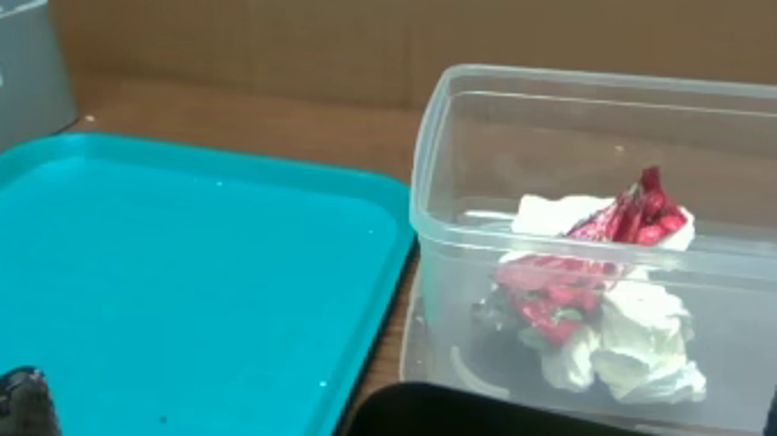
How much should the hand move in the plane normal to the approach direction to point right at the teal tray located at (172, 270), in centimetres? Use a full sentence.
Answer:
In the end effector's frame, pointing the fingers straight at the teal tray located at (172, 270) calls for a shift of 13.5 cm to the left and 17.2 cm down.
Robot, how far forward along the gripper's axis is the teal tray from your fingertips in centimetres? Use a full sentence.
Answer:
Projected onto the approach axis, the distance from the fingertips to the teal tray comes to 27.9 cm.
